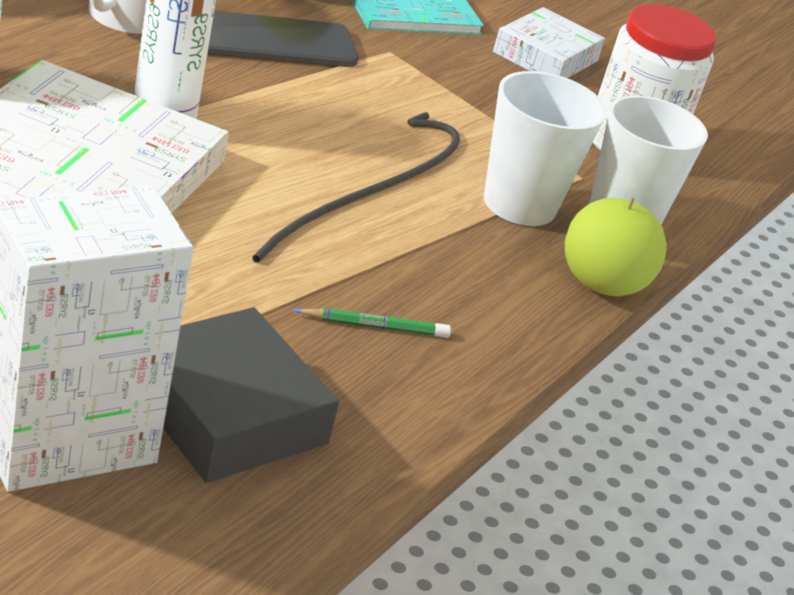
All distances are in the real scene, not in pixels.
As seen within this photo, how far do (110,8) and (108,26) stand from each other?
25 mm

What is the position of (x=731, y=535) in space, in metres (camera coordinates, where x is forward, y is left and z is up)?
(1.996, -0.427, -0.304)

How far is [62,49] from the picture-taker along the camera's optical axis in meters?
1.352

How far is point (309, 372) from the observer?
101.0 cm

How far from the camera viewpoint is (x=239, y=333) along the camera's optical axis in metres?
1.027

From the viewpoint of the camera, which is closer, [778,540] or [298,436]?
[298,436]

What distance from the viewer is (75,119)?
1.208m

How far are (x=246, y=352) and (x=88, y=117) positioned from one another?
11.92 inches

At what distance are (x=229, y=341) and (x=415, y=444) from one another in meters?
0.141

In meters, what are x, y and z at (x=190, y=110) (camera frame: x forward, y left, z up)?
(1.268, 0.168, 0.152)

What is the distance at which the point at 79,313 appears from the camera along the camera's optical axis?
86.2 cm

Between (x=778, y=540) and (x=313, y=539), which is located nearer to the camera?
(x=313, y=539)

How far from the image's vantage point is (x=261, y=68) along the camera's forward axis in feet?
4.597

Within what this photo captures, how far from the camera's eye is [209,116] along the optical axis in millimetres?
1310

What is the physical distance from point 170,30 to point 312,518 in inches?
17.54

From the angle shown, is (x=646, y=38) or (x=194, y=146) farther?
(x=646, y=38)

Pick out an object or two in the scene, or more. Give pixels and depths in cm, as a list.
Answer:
- phone [281, 39]: 143.2 cm
- cup [644, 159]: 122.1 cm

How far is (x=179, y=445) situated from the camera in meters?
0.980
